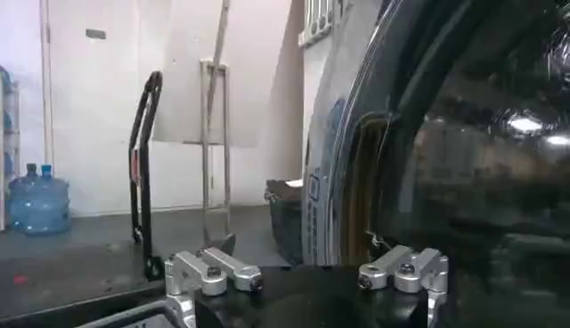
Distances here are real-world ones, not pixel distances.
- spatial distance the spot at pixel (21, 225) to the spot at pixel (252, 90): 2.24 m
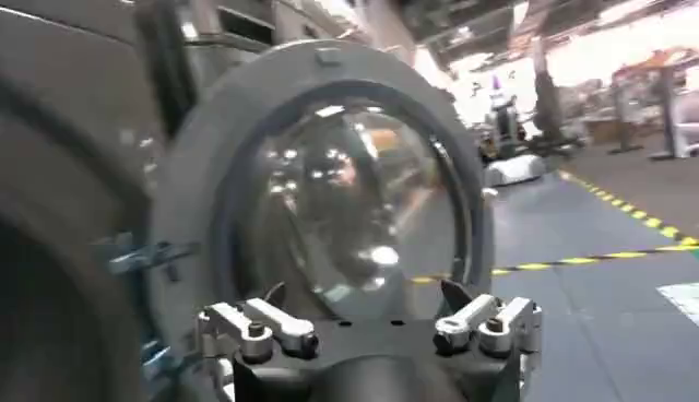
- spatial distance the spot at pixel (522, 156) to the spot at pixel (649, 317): 3.54 m
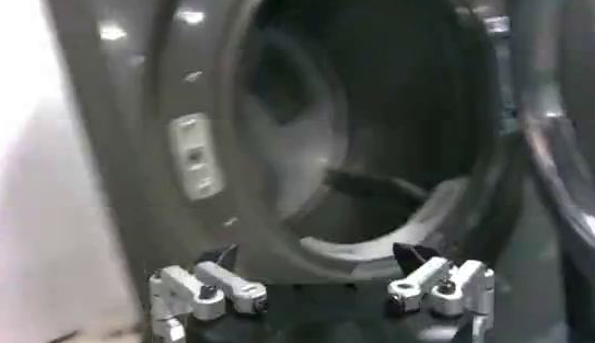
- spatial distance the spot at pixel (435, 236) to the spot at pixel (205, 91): 0.39 m
